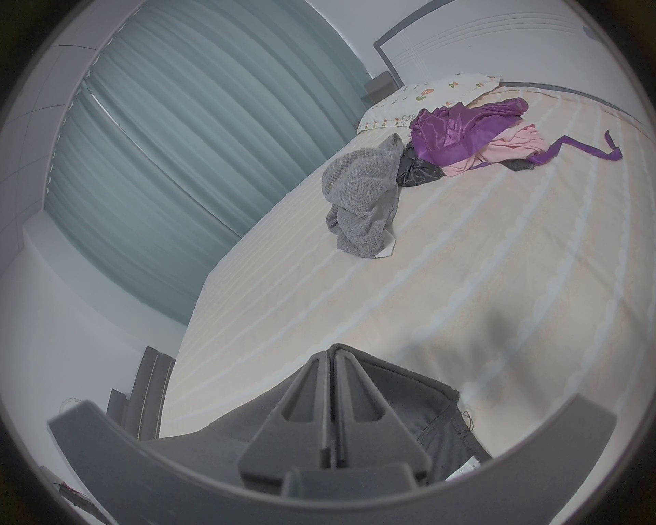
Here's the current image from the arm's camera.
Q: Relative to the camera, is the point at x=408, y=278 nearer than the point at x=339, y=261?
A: Yep
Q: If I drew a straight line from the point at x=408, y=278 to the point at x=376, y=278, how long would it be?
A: 2.0 in
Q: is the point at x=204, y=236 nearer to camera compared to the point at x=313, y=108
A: Nope
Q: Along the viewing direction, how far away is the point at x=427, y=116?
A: 10.5 in
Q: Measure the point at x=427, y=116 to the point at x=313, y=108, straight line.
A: 45.9 in
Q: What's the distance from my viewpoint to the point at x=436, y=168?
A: 11.7 in
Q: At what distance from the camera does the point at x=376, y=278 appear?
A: 10.2 in
